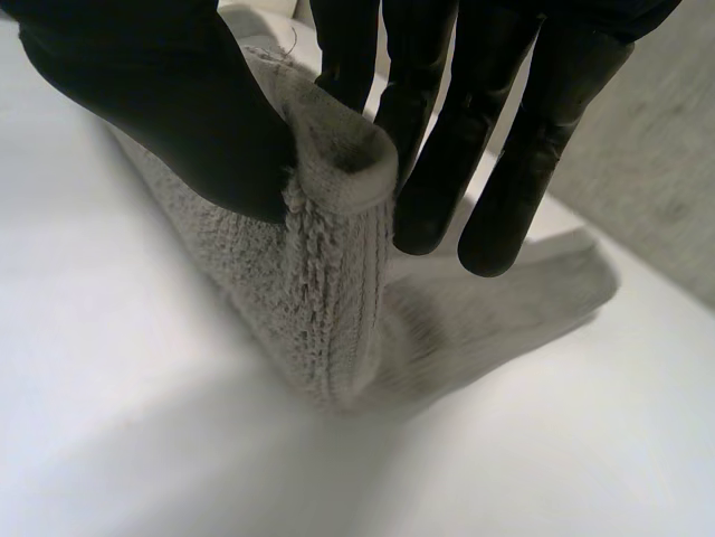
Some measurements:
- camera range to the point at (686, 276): 550 millimeters
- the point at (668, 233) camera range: 554 millimeters
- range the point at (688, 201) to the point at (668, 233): 43 millimeters
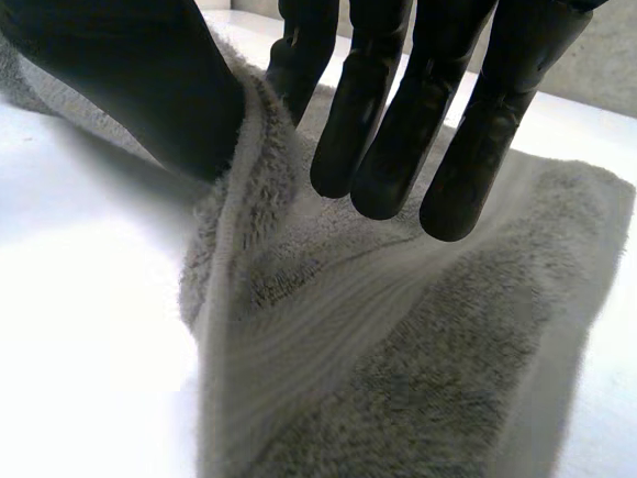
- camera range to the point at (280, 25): 808 millimeters
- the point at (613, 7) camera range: 529 millimeters
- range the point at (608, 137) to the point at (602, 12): 180 millimeters
